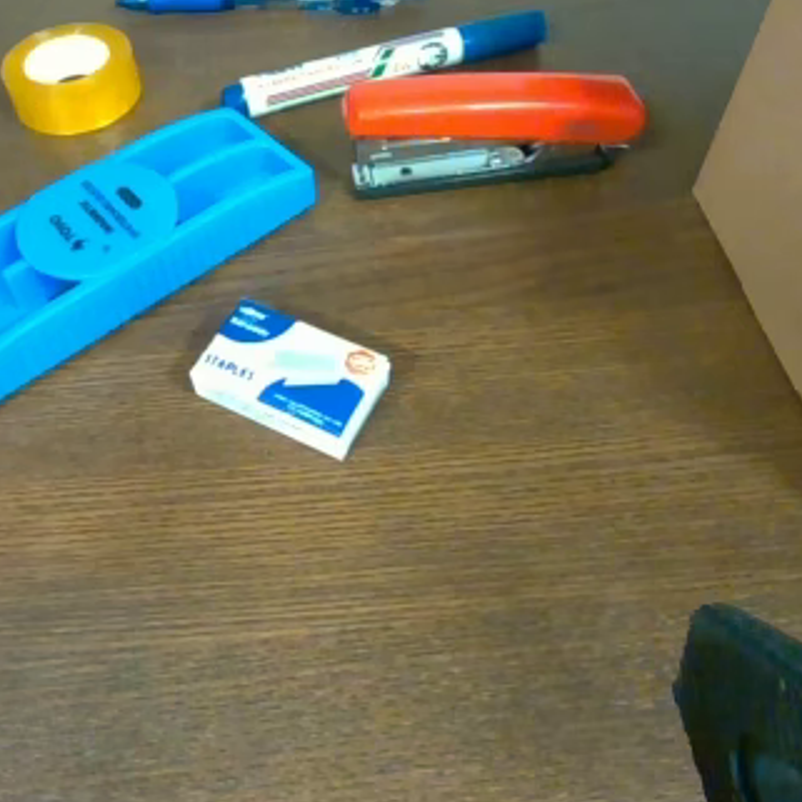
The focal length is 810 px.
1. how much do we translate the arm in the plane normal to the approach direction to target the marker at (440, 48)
0.059 metres to the right; 0.042 metres up.
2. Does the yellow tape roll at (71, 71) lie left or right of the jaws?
Left.
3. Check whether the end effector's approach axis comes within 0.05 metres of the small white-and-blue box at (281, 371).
Yep.
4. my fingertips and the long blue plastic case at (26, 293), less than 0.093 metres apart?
Nope.
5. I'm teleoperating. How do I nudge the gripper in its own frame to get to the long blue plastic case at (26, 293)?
0.085 metres to the left; 0.021 metres down; 0.168 metres forward.
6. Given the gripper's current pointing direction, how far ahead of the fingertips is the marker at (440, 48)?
0.281 metres.
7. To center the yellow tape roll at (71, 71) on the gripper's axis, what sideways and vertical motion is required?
0.094 metres to the left; 0.033 metres up.
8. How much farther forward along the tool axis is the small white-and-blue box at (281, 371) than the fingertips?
0.139 metres.
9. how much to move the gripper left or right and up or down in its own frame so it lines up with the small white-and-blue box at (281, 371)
0.004 metres to the left; 0.034 metres down.
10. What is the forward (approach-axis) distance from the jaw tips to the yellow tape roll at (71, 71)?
0.286 metres.
